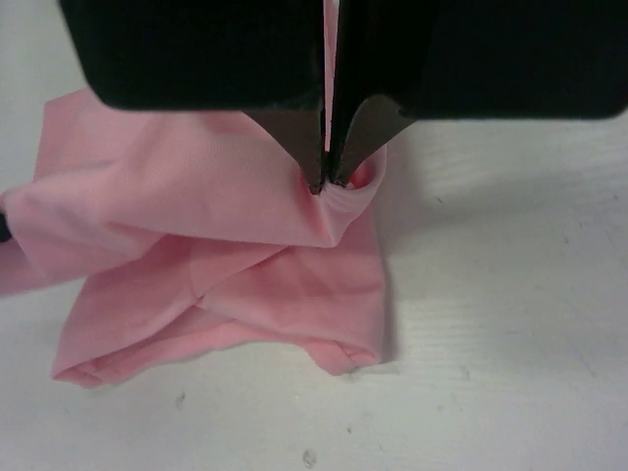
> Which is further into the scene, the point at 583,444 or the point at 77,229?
The point at 77,229 is deeper.
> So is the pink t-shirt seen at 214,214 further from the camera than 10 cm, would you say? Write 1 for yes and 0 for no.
1
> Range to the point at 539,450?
Depth: 14.0 cm.
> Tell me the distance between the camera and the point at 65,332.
Its depth is about 24.8 cm.
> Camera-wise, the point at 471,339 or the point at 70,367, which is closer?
Going with the point at 471,339.
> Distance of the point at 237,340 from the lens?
20.9 cm.
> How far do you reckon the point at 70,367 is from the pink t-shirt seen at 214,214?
Roughly 16.6 cm in a straight line.
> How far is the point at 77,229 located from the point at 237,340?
9.7 cm or so.
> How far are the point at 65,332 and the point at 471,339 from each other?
That's roughly 24.5 cm.
